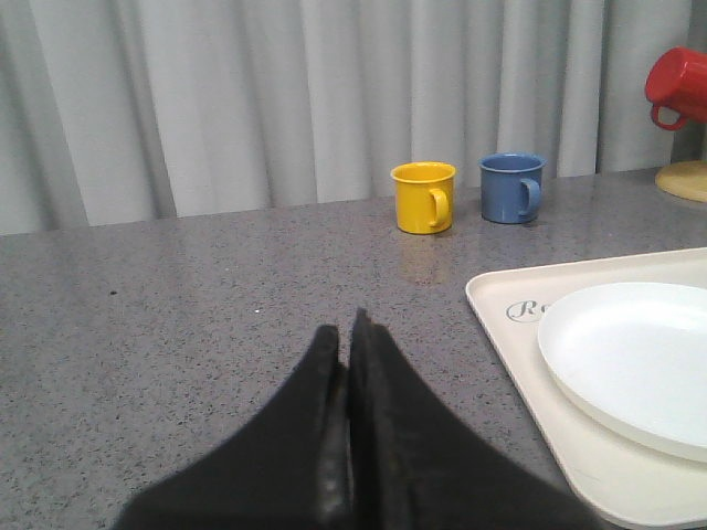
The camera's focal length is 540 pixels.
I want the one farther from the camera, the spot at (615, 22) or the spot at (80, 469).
spot at (615, 22)
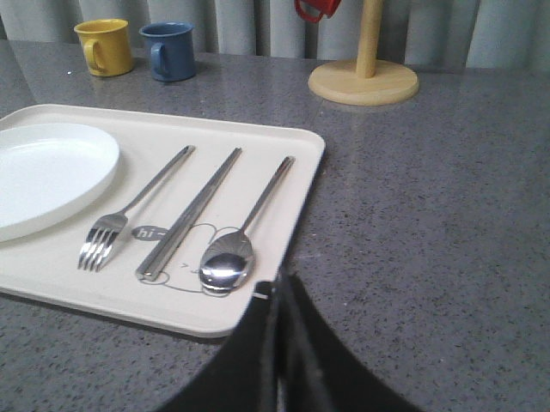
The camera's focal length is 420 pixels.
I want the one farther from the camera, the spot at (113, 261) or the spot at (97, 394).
spot at (113, 261)
